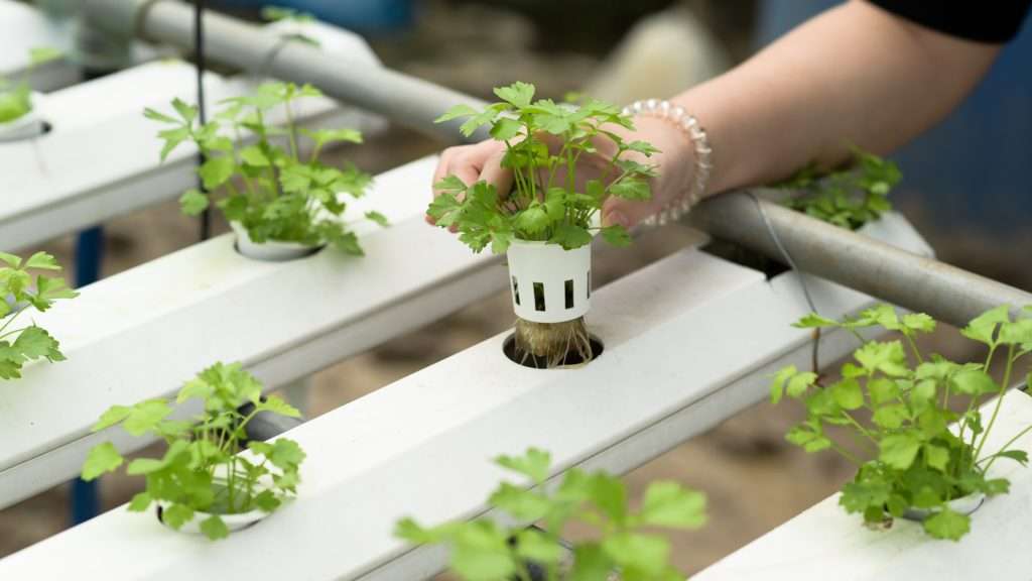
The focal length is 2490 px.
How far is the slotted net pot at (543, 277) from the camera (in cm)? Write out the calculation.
Edge pixels: (509, 280), (590, 280)
Actual span ≈ 4.5 cm
Span in the image = 590 − 509 = 81 px
Depth = focal length × actual span / span in the image = 2490 × 4.5 / 81 = 138.3 cm
